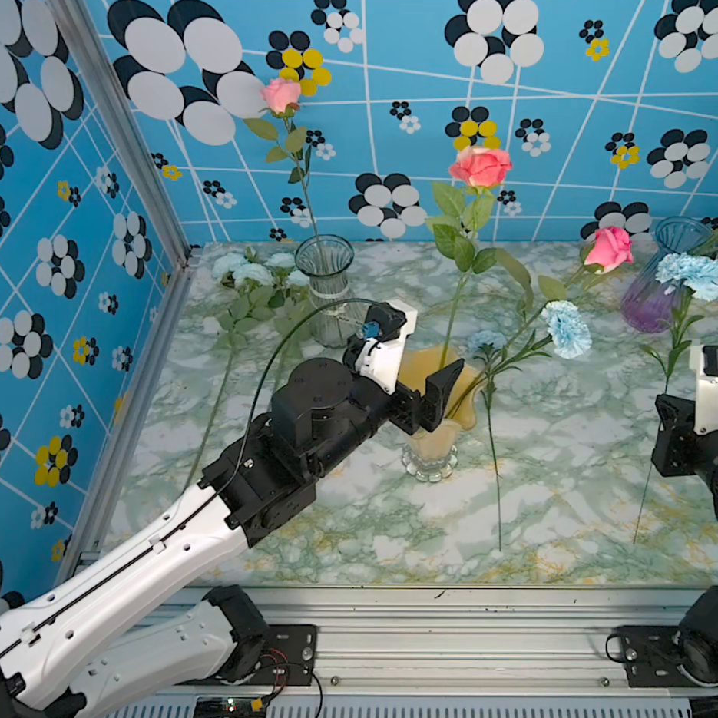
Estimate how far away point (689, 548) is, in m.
0.841
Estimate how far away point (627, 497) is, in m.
0.893
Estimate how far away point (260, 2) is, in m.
0.879
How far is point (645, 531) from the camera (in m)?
0.857
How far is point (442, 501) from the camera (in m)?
0.894
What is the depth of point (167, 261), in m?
1.239
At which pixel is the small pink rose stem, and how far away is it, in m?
(608, 250), 0.630 m
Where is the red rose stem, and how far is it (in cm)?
(475, 170), 73.7 cm
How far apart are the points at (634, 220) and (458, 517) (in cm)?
72.6
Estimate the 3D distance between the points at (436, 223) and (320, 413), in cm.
37.9
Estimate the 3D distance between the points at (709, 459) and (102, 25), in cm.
103.8
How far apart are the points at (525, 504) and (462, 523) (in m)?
0.104
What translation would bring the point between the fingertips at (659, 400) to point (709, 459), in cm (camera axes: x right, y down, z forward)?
-0.5, 3.6, -12.7
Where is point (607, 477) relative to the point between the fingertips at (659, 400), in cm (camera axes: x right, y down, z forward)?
1.8, 16.6, 23.6
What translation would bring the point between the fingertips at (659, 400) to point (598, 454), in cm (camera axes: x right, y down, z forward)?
1.0, 13.4, 25.6
